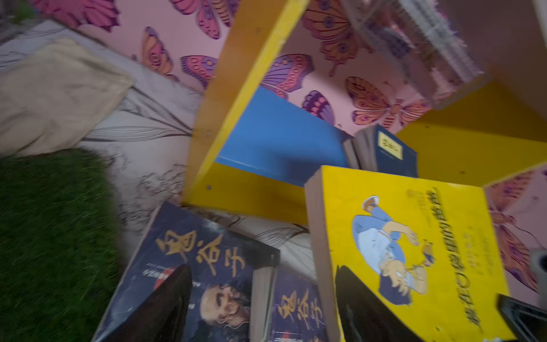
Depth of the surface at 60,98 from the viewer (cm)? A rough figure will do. 31
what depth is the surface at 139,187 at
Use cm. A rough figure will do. 31
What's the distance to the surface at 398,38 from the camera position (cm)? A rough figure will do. 31
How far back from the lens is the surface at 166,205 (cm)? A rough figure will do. 24
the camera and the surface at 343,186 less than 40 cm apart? yes
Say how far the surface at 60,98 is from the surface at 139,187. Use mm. 184
